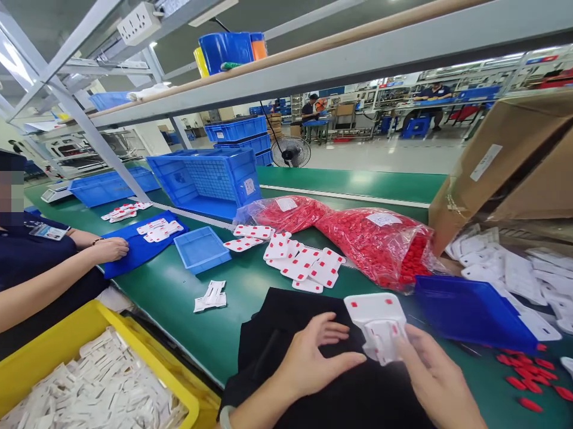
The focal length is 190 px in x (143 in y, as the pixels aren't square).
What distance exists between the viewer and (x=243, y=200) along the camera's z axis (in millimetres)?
685

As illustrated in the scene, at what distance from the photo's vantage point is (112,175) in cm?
112.4

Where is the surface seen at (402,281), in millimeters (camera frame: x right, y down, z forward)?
(265, 210, 492)

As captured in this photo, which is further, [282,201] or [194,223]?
[194,223]

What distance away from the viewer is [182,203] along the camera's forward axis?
3.030ft

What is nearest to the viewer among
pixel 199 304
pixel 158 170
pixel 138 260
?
pixel 199 304

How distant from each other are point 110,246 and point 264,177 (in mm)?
1167

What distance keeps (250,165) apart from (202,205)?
445mm

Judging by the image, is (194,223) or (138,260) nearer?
(138,260)

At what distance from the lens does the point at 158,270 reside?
546 mm

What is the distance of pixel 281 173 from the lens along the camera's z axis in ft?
5.123

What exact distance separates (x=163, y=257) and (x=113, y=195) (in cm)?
96.4

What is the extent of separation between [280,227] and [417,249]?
39.2 cm

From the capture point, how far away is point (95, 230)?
2.448 feet

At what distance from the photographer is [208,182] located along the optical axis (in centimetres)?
90.4

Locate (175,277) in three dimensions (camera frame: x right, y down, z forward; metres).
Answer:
(-0.343, 0.257, 0.521)

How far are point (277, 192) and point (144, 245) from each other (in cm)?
78.3

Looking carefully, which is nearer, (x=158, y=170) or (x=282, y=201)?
(x=282, y=201)

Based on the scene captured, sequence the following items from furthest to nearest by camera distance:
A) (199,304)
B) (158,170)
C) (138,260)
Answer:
(158,170), (138,260), (199,304)

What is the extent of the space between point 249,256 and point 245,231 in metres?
0.119

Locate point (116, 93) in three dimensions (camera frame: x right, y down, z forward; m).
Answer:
(-0.604, -0.571, 0.568)

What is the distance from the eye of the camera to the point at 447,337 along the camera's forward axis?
1.215 feet

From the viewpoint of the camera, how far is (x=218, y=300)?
1.423 feet
